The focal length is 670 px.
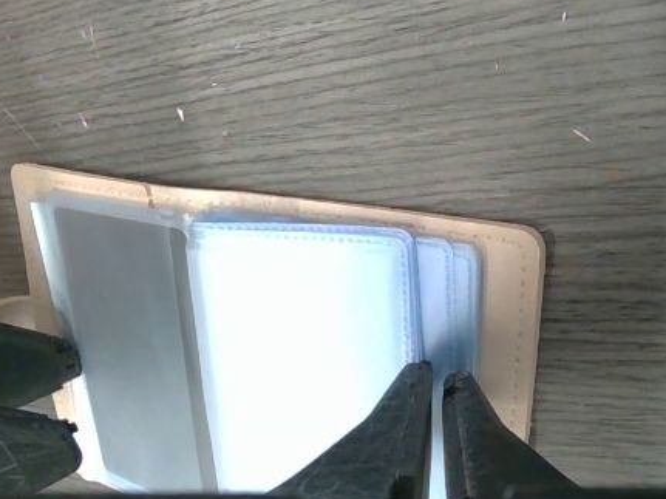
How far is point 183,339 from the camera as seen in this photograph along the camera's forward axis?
18.9 centimetres

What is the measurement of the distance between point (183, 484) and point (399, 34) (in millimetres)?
142

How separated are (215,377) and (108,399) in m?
0.046

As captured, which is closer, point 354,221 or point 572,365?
point 572,365

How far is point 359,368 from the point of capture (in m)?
0.159

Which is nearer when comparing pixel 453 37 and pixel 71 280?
pixel 453 37

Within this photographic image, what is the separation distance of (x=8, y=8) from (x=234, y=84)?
75mm

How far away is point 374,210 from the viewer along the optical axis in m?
0.151

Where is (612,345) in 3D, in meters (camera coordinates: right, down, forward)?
(0.057, 0.019, 0.128)

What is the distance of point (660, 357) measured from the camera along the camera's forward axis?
0.123 meters

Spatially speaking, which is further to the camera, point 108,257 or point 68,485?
point 68,485

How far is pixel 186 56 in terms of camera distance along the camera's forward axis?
0.557ft

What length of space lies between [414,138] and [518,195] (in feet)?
0.083

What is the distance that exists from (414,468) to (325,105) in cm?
8.8

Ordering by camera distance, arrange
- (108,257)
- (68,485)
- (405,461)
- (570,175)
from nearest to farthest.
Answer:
(405,461) → (570,175) → (108,257) → (68,485)

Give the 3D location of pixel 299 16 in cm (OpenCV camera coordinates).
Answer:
(-0.6, -5.0, 15.1)

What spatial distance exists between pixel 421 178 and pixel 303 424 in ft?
0.234

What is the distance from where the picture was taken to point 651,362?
0.408 feet

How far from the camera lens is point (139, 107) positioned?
182mm

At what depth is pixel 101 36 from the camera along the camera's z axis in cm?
18.3

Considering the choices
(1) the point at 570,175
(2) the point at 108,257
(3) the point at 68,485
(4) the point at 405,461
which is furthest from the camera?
(3) the point at 68,485

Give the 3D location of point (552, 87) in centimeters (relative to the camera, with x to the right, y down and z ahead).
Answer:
(4.1, -3.1, 12.4)

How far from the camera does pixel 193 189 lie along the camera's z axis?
0.178 m
